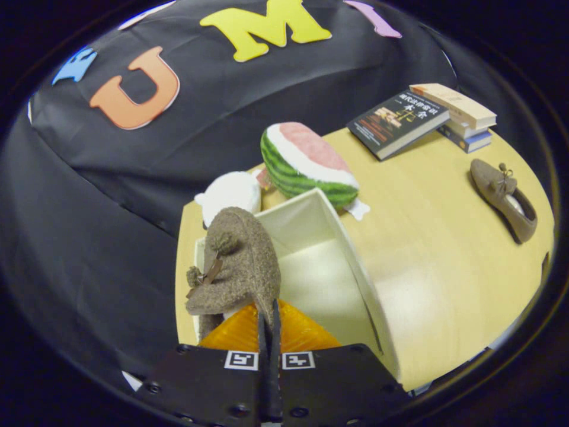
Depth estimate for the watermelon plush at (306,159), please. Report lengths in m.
0.327
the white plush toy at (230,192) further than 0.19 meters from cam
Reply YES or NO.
YES
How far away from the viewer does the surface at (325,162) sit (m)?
0.326
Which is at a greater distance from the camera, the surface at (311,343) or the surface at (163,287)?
surface at (163,287)
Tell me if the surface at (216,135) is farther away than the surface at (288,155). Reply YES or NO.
YES
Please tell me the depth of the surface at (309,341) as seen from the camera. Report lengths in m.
0.077
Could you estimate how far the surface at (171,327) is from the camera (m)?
0.561
